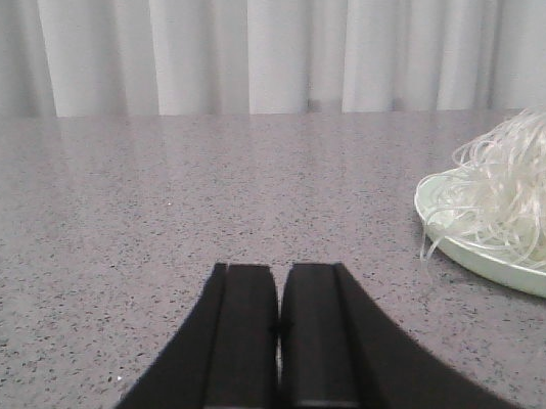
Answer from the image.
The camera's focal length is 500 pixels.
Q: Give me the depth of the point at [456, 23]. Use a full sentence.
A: Measured from the camera, the point at [456, 23] is 25.1 inches away.
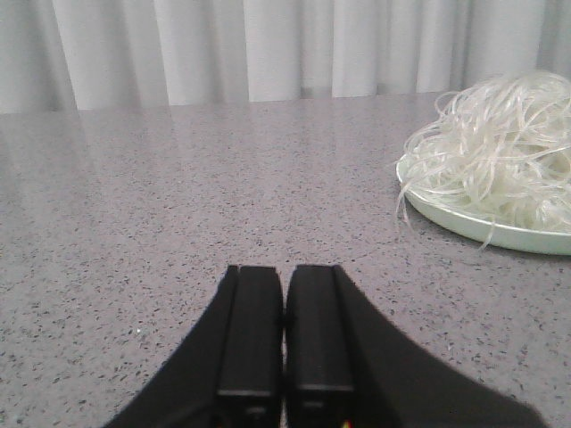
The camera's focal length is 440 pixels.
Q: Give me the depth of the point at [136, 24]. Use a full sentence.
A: Measured from the camera, the point at [136, 24] is 27.6 inches away.
